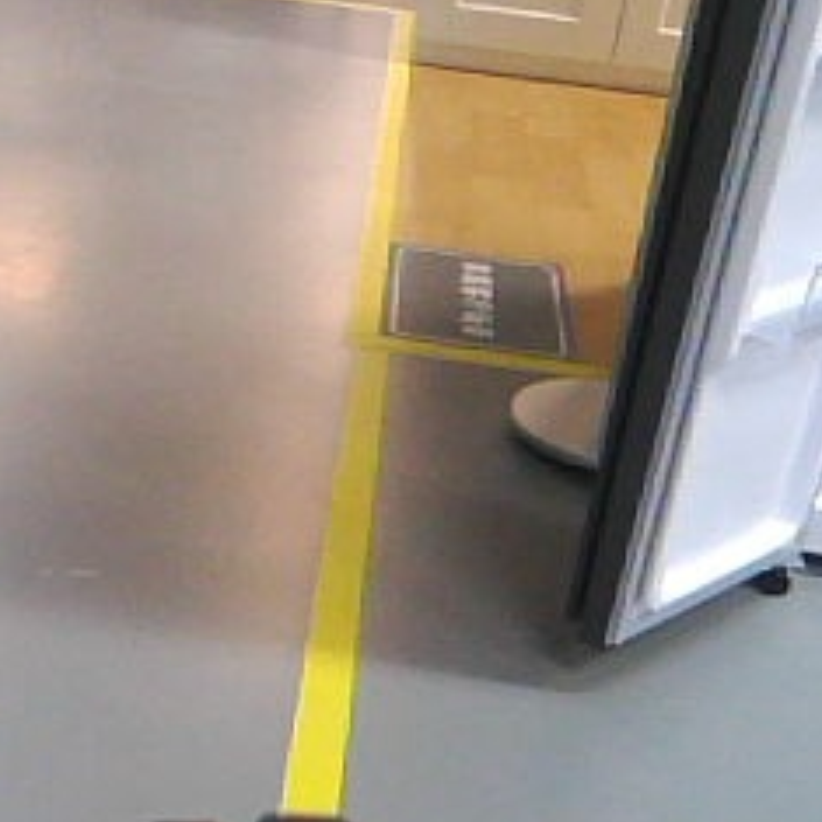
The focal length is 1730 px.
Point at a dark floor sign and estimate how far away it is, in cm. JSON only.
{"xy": [473, 302], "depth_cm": 279.1}
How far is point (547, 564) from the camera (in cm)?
203.6
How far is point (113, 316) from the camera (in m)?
2.591
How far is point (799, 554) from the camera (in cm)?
211.5
